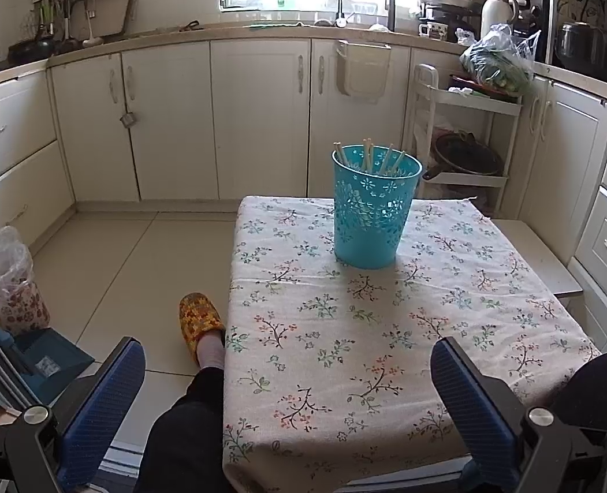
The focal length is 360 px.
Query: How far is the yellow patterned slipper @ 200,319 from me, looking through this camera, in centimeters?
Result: Roughly 82.7 centimeters from the viewpoint.
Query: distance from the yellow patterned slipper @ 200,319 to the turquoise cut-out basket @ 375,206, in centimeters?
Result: roughly 54.7 centimeters
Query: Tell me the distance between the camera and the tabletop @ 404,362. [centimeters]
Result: Approximately 38.7 centimeters.
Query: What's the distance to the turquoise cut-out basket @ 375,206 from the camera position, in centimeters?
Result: Maybe 47.3 centimeters.
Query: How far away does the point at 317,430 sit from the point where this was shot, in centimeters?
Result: That's 31.0 centimeters.
